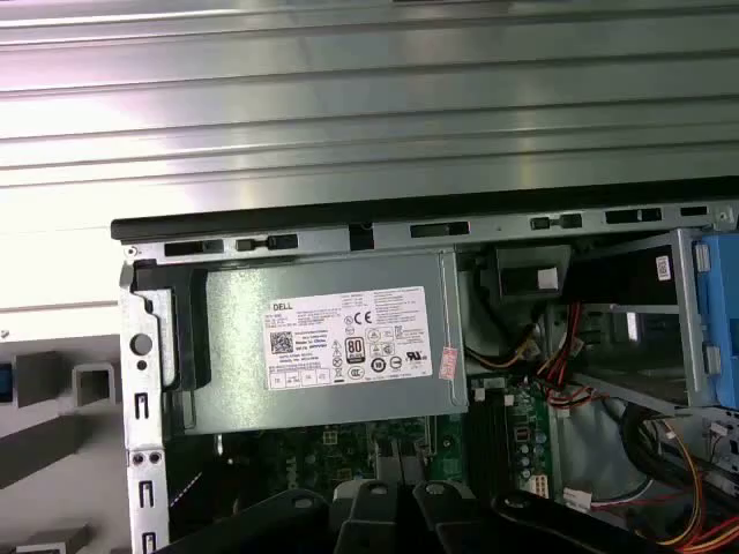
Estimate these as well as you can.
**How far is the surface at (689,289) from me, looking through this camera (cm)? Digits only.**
21.2

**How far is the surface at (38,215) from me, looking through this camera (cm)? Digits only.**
37.4

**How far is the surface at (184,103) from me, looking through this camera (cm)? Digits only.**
38.0

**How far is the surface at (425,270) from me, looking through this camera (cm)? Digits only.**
21.7

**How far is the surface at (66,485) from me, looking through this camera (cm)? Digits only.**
35.7

